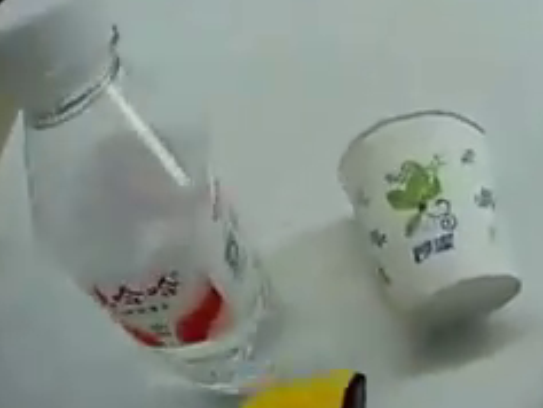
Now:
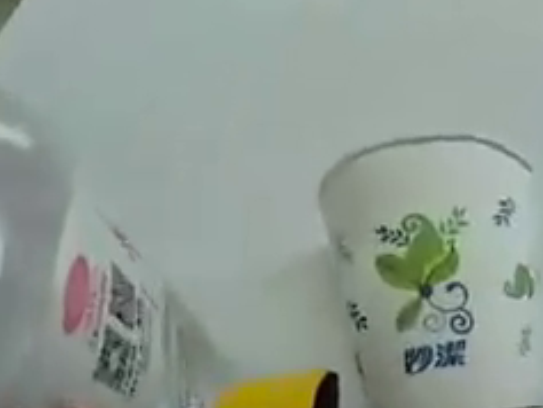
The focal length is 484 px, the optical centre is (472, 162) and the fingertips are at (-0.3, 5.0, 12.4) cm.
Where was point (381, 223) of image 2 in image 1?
[387, 172]
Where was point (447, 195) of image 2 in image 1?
[428, 148]
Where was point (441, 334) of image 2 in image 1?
[436, 232]
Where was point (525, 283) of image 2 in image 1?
[489, 199]
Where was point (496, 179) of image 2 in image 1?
[460, 138]
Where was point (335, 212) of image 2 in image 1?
[353, 176]
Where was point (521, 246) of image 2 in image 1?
[483, 177]
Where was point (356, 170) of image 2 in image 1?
[363, 145]
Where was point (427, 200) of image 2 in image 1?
[415, 152]
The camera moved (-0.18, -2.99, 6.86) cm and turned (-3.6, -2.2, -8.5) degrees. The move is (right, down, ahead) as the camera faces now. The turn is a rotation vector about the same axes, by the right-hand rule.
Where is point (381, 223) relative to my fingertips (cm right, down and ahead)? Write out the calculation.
In image 1: (387, 172)
Lens distortion: small
Corrected for the turn = (387, 172) rotated by (3.6, 2.2, 8.5) degrees = (408, 130)
Shift in y = 130 - 223 = -93 px
Pixels from centre = 130 - 162 = -32 px
Depth = (focal length × move down - pixels from centre × move ahead) / shift = (484 × (-2.99) - (-32) × 6.86) / (-93) = (-1447.16 - (-219.52)) / (-93) = -1227.64 / (-93) = 13.2 cm
Right of the camera = (x - centre x) × depth / focal length = (381 - 472) × 13.2 / 484 = -2.5 cm
Down from the camera = (y - centre y) × depth / focal length = (223 - 162) × 13.2 / 484 = 1.7 cm
Offset = (right, down, depth) - fingertips = (-2.5, 1.7, 13.2) - (-0.3, 5.0, 12.4) = (-2.2, -3.3, 0.8) cm
Would the fingertips close on that exact spot? no
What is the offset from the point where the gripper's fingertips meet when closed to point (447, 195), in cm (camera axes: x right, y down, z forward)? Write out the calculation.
In image 1: (428, 148)
Lens distortion: small
Corrected for the turn = (428, 148) rotated by (3.6, 2.2, 8.5) degrees = (451, 113)
Shift in y = 113 - 195 = -82 px
Pixels from centre = 113 - 162 = -49 px
Depth = (focal length × move down - pixels from centre × move ahead) / shift = (484 × (-2.99) - (-49) × 6.86) / (-82) = (-1447.16 - (-336.14)) / (-82) = -1111.02 / (-82) = 13.5 cm
Right of the camera = (x - centre x) × depth / focal length = (447 - 472) × 13.5 / 484 = -0.7 cm
Down from the camera = (y - centre y) × depth / focal length = (195 - 162) × 13.5 / 484 = 0.9 cm
Offset = (right, down, depth) - fingertips = (-0.7, 0.9, 13.5) - (-0.3, 5.0, 12.4) = (-0.4, -4.1, 1.1) cm
Would the fingertips close on that exact spot? no
